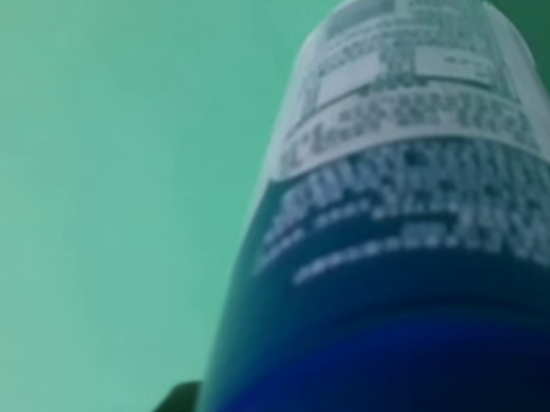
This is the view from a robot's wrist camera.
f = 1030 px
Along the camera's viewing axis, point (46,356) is 12.6 inches out.
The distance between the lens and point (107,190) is 11.8 inches.
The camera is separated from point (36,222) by 12.0 inches.
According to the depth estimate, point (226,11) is 11.0 inches from the camera.
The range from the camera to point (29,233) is 12.1 inches.
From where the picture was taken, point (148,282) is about 12.2 inches away.
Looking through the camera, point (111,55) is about 11.3 inches away.
